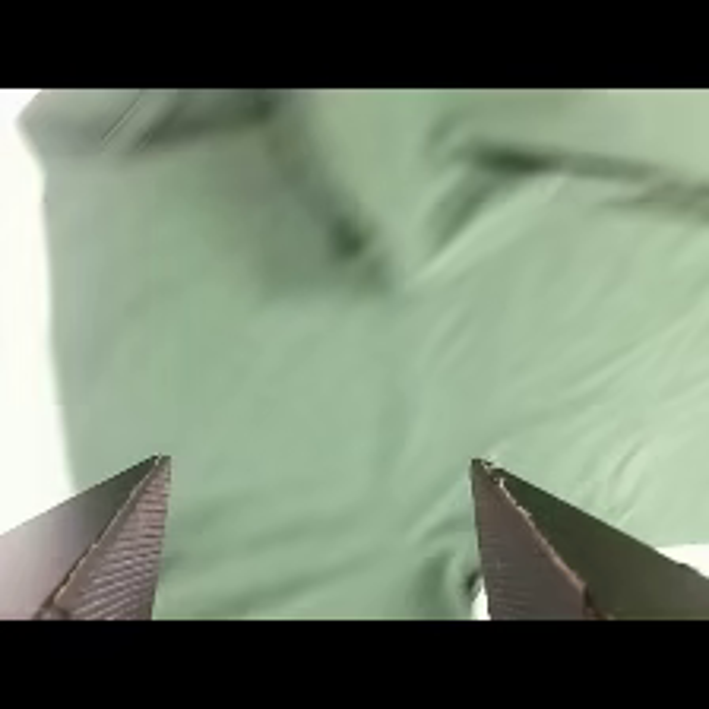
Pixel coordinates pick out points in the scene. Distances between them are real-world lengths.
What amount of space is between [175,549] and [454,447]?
0.446 ft

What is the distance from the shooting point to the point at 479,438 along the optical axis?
360 mm

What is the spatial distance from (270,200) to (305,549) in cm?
16.0

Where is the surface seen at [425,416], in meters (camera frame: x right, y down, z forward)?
(0.041, 0.021, 0.331)

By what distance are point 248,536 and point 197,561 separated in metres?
0.02

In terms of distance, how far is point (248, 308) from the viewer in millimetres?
255

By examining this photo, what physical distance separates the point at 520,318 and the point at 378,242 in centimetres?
9.5

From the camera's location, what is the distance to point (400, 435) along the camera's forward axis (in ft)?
1.08

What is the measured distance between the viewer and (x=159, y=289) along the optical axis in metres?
0.23

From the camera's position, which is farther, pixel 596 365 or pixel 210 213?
pixel 596 365

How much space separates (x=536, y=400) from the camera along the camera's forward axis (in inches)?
14.53

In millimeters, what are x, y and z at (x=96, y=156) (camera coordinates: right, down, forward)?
(-63, -57, 205)

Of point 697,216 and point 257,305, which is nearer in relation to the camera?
point 257,305

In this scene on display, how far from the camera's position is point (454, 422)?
34.4 centimetres

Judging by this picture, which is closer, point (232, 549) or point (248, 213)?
point (248, 213)

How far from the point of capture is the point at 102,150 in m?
0.20

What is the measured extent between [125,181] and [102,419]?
0.254ft

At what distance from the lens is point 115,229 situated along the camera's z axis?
0.712 feet

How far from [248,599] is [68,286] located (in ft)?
0.56

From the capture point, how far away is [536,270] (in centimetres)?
32.6

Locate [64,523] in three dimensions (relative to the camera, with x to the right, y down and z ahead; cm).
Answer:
(-3.1, 1.8, 8.8)
